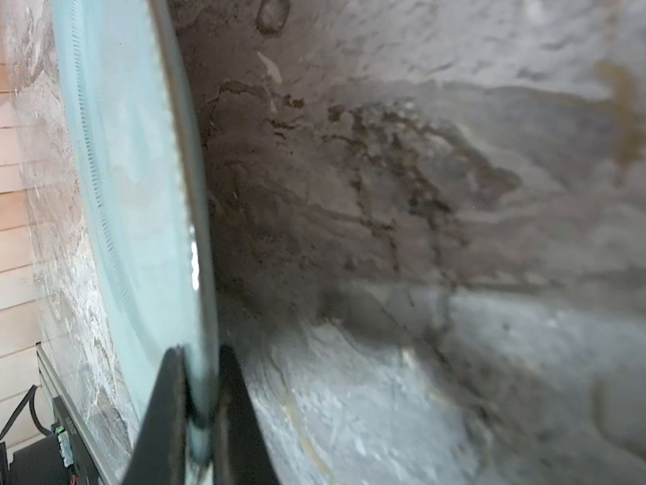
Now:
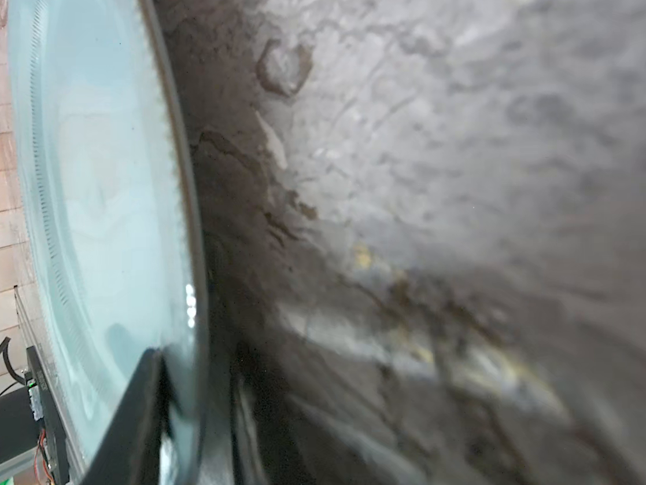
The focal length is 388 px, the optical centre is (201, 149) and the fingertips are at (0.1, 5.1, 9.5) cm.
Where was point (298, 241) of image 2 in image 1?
[294, 128]
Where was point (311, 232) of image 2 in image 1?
[301, 117]
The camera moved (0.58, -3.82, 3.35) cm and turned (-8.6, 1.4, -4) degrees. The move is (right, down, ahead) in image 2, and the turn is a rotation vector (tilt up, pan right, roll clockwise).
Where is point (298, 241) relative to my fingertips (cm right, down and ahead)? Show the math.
Same point in image 1: (294, 128)
Lens distortion: small
Corrected for the turn = (294, 128) rotated by (8.6, -1.4, 4) degrees = (289, 75)
Shift in y = 75 − 241 = -166 px
Pixels from centre = 75 − 149 = -74 px
Depth = (focal length × move down − pixels from centre × move ahead) ÷ shift = (388 × (-3.82) − (-74) × 3.35) ÷ (-166) = (-1482.16 − (-247.9)) ÷ (-166) = -1234.26 ÷ (-166) = 7.4 cm
Right of the camera ≈ 1.8 cm
Down from the camera ≈ 1.6 cm
Offset = (right, down, depth) − fingertips = (1.8, 1.6, 7.4) − (0.1, 5.1, 9.5) = (1.7, -3.5, -2.1) cm
Between the fingers? no
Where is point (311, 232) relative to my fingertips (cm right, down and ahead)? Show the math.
Same point in image 1: (301, 117)
Lens distortion: small
Corrected for the turn = (301, 117) rotated by (8.6, -1.4, 4) degrees = (297, 65)
Shift in y = 65 − 232 = -167 px
Pixels from centre = 65 − 149 = -84 px
Depth = (focal length × move down − pixels from centre × move ahead) ÷ shift = (388 × (-3.82) − (-84) × 3.35) ÷ (-167) = (-1482.16 − (-281.4)) ÷ (-167) = -1200.76 ÷ (-167) = 7.2 cm
Right of the camera = (x − centre x) × depth ÷ focal length = (311 − 201) × 7.2 ÷ 388 = 2.0 cm
Down from the camera = (y − centre y) × depth ÷ focal length = (232 − 149) × 7.2 ÷ 388 = 1.5 cm
Offset = (right, down, depth) − fingertips = (2.0, 1.5, 7.2) − (0.1, 5.1, 9.5) = (1.9, -3.6, -2.3) cm
Between the fingers? no
